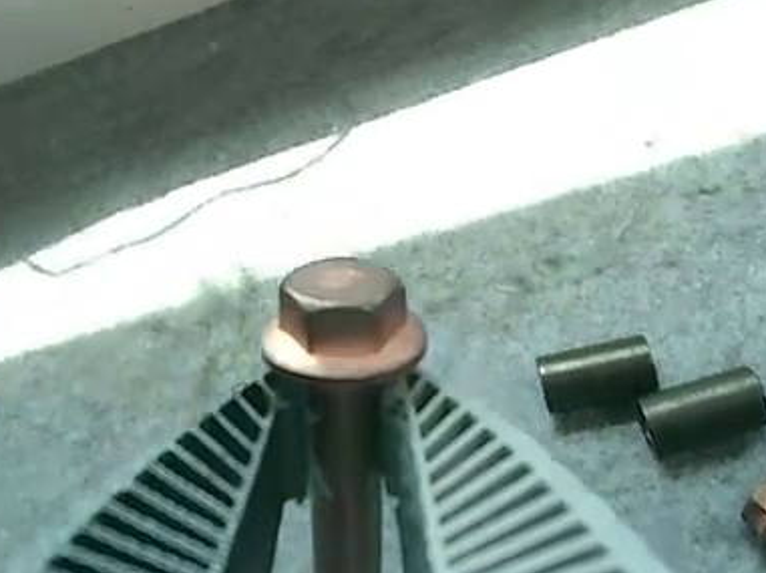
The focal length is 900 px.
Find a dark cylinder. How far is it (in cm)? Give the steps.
Location: (700, 415)
Edges: (644, 430), (764, 395)
Apparent size = √((764 − 644)² + (430 − 395)²) = 125 px
Actual size ≈ 3.5 cm
Depth = focal length × actual size / apparent size = 900 × 3.5 / 125 = 25.2 cm
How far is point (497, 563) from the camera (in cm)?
8.3
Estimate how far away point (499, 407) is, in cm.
29.5
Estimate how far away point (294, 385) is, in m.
0.110
